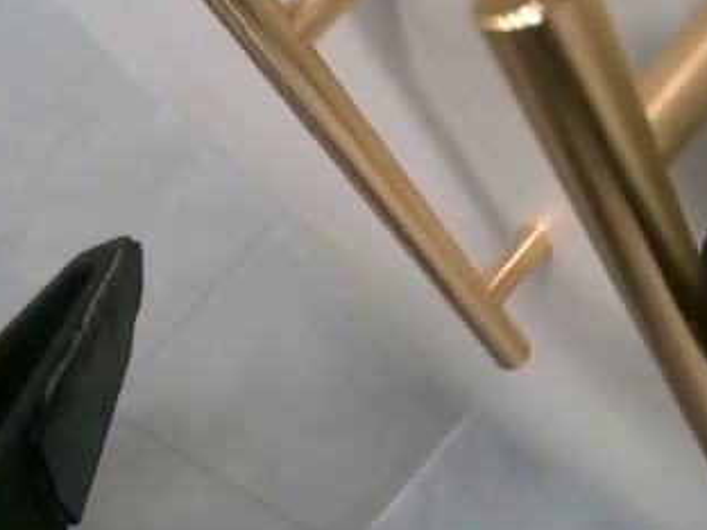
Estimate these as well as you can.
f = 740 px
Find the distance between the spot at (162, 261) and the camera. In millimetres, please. 571 millimetres.
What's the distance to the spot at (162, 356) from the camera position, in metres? 0.606 metres.
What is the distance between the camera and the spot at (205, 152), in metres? 0.544 metres.
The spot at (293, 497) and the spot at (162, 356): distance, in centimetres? 23.3 centimetres.
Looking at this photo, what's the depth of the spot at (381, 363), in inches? 28.8 inches.
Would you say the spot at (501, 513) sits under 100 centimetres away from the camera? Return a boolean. True
